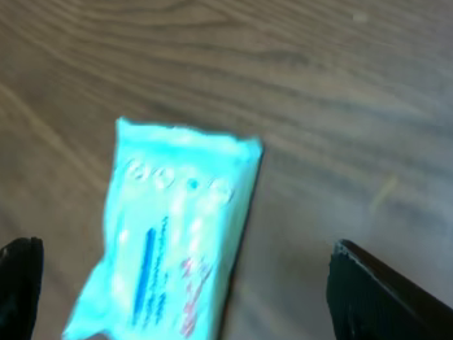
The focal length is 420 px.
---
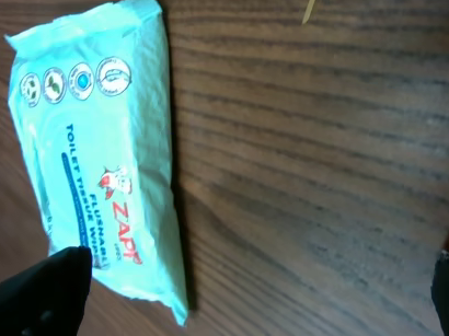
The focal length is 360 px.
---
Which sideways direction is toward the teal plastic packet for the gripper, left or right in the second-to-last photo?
left
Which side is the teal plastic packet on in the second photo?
left
